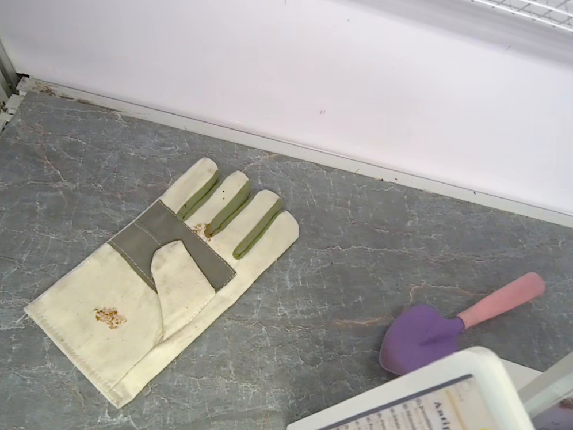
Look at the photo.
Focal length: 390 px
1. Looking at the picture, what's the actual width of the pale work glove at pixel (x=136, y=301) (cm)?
13.3 cm
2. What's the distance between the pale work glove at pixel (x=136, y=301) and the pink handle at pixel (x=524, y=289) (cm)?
41.5 cm
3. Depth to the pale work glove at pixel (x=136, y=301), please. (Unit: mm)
380 mm
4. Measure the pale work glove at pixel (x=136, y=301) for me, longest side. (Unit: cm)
24.3 cm
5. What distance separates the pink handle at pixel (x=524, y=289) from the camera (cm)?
43.1 cm
